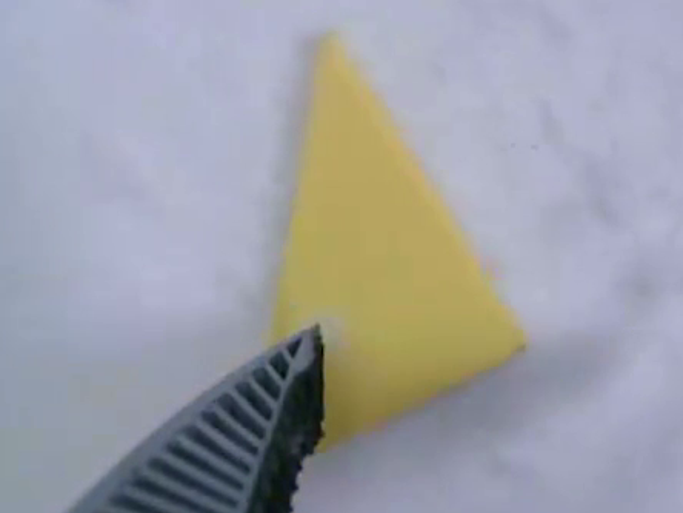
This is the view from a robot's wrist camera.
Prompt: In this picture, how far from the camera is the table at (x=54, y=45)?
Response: Approx. 13.3 cm.

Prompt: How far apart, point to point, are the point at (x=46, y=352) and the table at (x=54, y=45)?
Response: Approx. 7.1 cm.

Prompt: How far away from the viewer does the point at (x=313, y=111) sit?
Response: Approx. 12.8 cm.

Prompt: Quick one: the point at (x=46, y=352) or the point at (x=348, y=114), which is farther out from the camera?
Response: The point at (x=46, y=352).

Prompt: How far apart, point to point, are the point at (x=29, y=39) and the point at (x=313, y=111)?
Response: Approx. 5.6 cm.

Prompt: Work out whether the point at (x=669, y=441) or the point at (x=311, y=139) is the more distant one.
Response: The point at (x=669, y=441).

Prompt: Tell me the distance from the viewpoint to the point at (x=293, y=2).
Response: Approx. 12.4 cm.

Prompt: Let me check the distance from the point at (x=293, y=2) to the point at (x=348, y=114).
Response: Approx. 2.2 cm.

